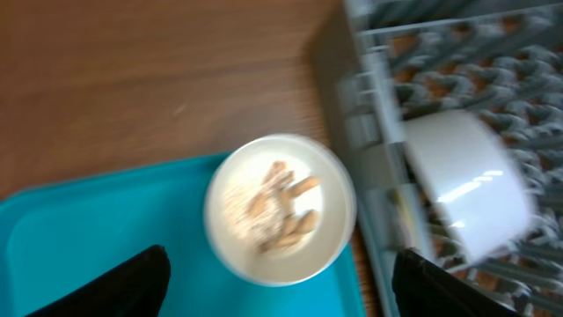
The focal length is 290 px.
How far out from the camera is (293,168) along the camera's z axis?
271 mm

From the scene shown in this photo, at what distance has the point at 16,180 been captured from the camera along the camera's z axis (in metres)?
0.246

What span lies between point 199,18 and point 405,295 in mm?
299

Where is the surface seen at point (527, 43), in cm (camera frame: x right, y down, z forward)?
(28.3, -13.4, 32.7)

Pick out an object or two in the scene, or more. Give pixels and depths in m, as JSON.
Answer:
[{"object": "teal tray", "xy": [79, 238], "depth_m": 0.247}, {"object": "small white bowl", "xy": [281, 210], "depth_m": 0.267}, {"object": "tipped white bowl", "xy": [465, 190], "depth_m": 0.183}, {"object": "dishwasher rack", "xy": [353, 123], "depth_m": 0.242}]

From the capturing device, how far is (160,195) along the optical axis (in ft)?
0.858

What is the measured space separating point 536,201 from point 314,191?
0.823 ft

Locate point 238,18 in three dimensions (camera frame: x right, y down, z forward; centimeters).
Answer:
(-4.5, -14.7, 29.5)

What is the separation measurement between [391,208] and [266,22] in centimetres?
22.2

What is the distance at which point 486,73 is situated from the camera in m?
0.309

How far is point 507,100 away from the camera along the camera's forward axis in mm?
314

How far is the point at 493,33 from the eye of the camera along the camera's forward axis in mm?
314

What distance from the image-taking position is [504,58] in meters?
0.317

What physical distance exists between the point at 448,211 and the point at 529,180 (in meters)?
0.216

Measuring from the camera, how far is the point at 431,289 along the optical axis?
2.86 inches

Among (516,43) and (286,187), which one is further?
(516,43)

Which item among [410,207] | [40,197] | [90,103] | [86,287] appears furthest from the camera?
[90,103]

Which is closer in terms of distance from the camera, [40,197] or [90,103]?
[40,197]
